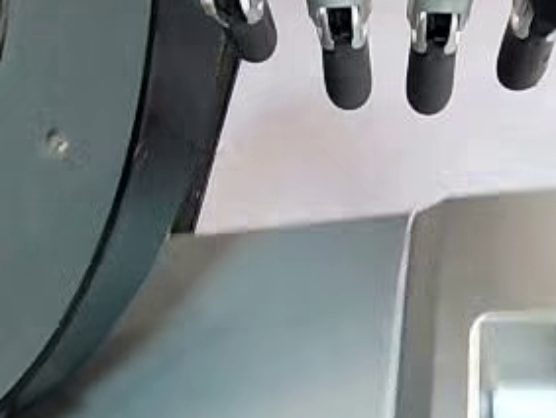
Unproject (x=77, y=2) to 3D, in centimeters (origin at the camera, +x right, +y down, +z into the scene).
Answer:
(-6.1, -6.5, 20.7)

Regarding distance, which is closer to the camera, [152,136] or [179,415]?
[152,136]

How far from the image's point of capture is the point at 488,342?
21.3 cm

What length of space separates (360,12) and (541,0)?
9.2 centimetres

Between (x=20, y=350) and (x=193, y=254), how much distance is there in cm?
9.0

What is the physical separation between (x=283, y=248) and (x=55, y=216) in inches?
3.75

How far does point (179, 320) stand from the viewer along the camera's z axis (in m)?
0.283

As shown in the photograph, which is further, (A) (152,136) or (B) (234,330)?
(B) (234,330)

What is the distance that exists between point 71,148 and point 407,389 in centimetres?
14.0

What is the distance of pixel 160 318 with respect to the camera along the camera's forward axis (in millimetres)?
290

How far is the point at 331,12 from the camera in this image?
15.3cm

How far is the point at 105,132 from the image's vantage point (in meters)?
0.202

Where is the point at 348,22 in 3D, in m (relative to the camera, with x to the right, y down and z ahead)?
(0.018, -0.048, 0.157)

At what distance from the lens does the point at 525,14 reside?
0.134m

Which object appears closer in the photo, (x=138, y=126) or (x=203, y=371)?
(x=138, y=126)

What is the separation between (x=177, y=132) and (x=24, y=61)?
0.192ft

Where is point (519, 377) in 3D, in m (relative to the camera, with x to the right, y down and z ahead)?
(0.085, 0.060, 0.205)

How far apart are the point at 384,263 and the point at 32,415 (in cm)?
17.2

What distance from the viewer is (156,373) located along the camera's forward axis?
0.906ft

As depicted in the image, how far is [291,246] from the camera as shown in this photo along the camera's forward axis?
0.896ft

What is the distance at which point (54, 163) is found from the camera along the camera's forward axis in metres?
0.217
